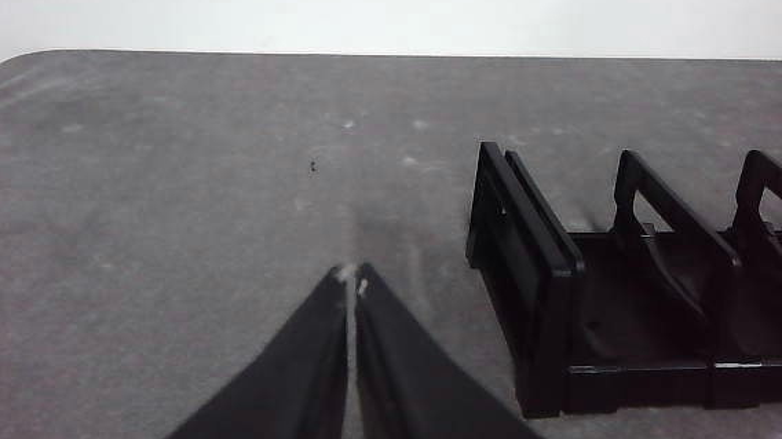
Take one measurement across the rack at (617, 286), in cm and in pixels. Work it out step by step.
Real span ≈ 13.5 cm
Edge pixels: (623, 152), (623, 406)
Apparent span = 406 − 152 = 254 px
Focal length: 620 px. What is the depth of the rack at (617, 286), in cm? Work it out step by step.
Depth = focal length × real span / apparent span = 620 × 13.5 / 254 = 33.0 cm
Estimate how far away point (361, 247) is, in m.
0.390
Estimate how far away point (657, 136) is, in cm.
54.8
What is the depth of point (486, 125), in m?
0.562
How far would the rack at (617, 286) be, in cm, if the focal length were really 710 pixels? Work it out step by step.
Depth = focal length × real span / apparent span = 710 × 13.5 / 254 = 37.7 cm
